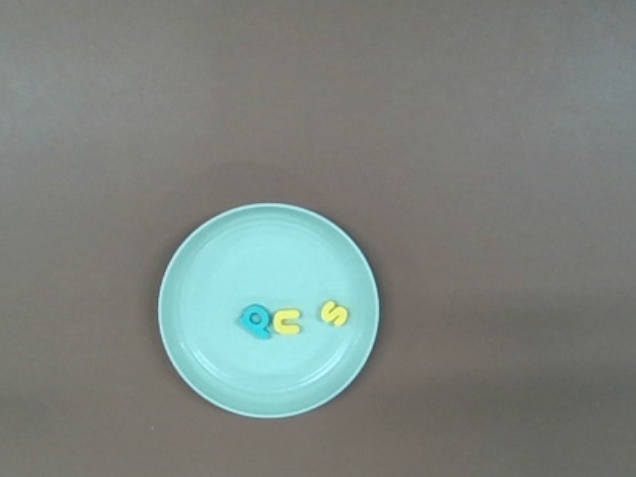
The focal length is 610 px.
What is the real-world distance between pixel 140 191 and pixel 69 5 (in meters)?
0.170

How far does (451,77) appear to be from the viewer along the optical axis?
0.553 metres

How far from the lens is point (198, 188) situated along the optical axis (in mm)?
549

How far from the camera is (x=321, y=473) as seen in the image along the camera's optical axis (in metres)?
0.585

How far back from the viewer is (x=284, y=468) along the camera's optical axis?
0.582 m

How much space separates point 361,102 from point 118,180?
0.228 m

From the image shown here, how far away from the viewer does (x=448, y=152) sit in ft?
1.835

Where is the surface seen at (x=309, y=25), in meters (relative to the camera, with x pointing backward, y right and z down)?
(-0.541, -0.008, -0.184)

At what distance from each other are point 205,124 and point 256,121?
0.147 ft

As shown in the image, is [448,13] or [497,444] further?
[497,444]

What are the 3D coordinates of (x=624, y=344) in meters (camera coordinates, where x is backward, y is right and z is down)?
(-0.589, 0.291, 0.102)

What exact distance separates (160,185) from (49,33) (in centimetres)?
16.1

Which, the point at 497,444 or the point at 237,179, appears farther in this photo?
the point at 497,444

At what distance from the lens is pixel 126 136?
0.541 m

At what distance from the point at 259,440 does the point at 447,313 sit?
219 mm

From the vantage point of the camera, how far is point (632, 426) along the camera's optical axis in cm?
59.8

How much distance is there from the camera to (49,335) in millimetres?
555

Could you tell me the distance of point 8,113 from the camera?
1.746ft

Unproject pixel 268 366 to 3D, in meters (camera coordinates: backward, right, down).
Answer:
(-0.565, -0.047, 0.122)

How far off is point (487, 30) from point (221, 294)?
33.1 centimetres
